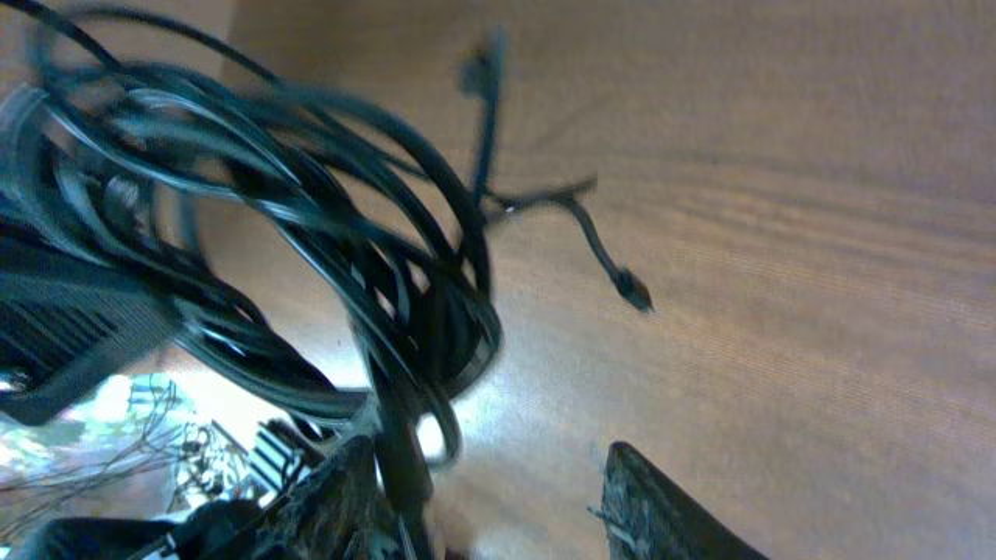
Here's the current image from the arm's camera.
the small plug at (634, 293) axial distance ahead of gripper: 0.254m
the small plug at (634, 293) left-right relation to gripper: right
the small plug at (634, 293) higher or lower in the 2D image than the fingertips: higher
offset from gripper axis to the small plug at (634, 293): right 0.099m, down 0.088m
